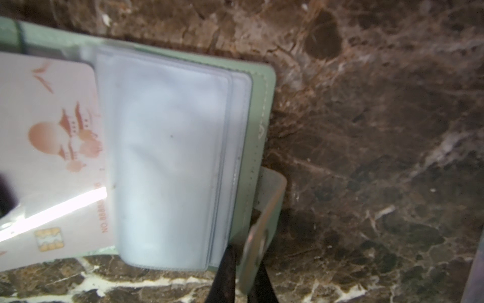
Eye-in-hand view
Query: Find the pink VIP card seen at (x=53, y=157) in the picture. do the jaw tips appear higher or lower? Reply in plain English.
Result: In the picture, the jaw tips appear lower than the pink VIP card seen at (x=53, y=157).
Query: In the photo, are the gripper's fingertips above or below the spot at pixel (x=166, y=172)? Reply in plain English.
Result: In the photo, the gripper's fingertips are below the spot at pixel (x=166, y=172).
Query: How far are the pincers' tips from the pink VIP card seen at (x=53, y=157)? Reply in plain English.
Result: The pink VIP card seen at (x=53, y=157) sits 9.6 centimeters from the gripper's fingertips.
